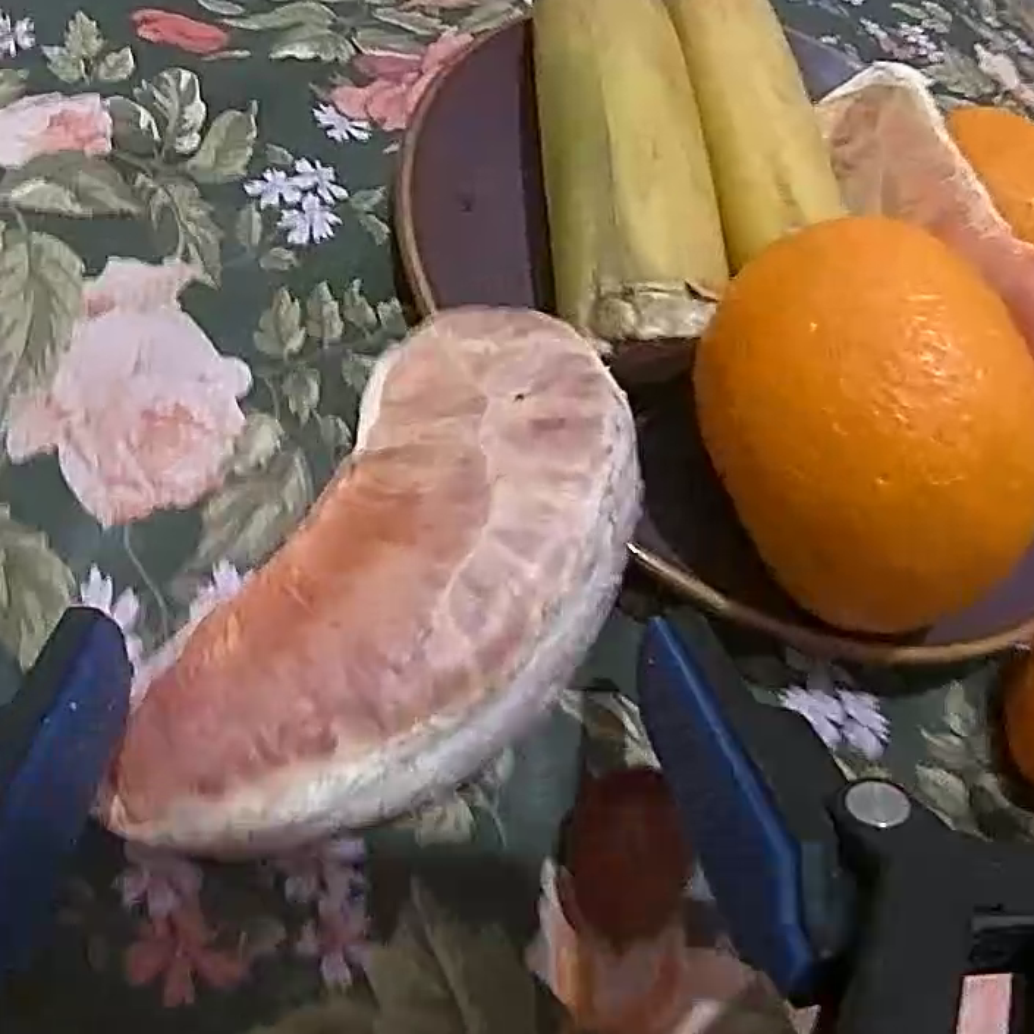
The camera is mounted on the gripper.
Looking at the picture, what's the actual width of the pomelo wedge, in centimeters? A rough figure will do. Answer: 4
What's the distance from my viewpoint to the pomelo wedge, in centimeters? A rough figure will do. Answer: 12
